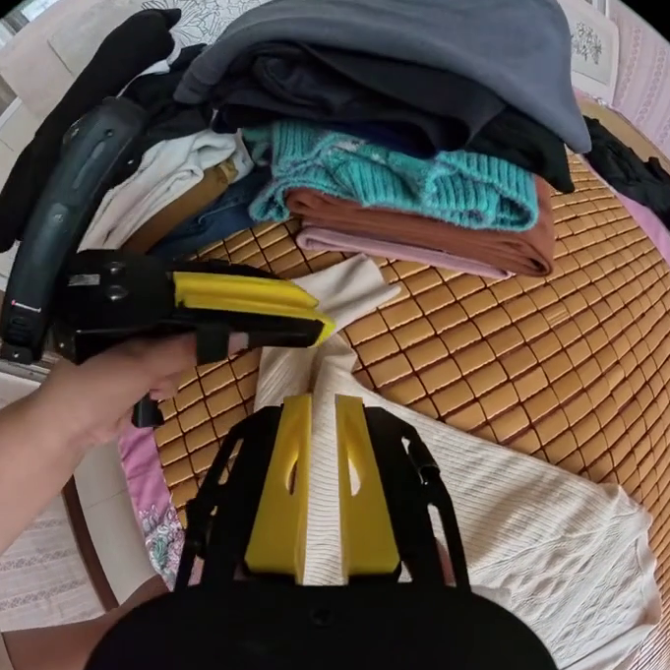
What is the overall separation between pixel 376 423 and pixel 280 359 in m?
0.17

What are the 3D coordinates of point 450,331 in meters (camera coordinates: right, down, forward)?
(0.105, -0.007, 0.243)

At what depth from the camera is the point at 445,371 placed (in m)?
0.23

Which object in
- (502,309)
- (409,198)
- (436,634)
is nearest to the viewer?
(436,634)

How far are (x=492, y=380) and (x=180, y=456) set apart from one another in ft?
1.02

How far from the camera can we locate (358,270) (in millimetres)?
271

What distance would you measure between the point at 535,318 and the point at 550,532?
0.676 feet

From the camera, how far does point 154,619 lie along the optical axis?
0.087ft

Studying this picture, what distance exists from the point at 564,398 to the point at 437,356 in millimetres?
135

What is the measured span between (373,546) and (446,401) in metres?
0.19

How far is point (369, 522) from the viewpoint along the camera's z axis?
0.06 metres

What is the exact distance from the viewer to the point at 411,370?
9.19 inches

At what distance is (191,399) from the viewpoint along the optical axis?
25.4 centimetres

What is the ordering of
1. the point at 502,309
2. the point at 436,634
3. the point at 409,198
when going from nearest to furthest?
1. the point at 436,634
2. the point at 409,198
3. the point at 502,309

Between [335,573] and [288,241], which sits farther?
[288,241]

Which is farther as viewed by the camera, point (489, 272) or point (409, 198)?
point (489, 272)

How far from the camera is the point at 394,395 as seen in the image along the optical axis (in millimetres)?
227

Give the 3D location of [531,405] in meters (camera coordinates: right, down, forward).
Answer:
(0.179, 0.055, 0.207)

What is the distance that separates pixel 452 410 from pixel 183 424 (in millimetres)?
259

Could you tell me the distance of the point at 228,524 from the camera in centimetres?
5.6

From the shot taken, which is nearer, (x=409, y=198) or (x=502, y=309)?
(x=409, y=198)

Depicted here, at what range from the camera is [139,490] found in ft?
0.76

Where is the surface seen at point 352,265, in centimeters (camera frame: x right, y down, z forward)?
(1.7, -7.0, 27.3)
